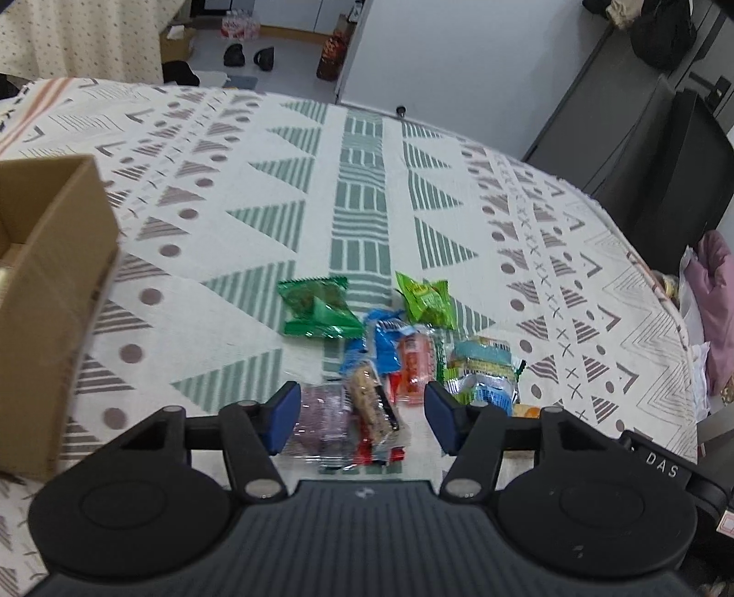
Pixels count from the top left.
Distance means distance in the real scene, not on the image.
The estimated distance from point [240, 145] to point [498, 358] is 0.354 metres.
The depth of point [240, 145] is 0.350 metres.
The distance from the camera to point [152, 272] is 0.231 metres.
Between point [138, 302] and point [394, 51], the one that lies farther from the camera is point [394, 51].
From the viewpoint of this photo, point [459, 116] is 1.315 metres away.
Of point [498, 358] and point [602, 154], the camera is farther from point [602, 154].
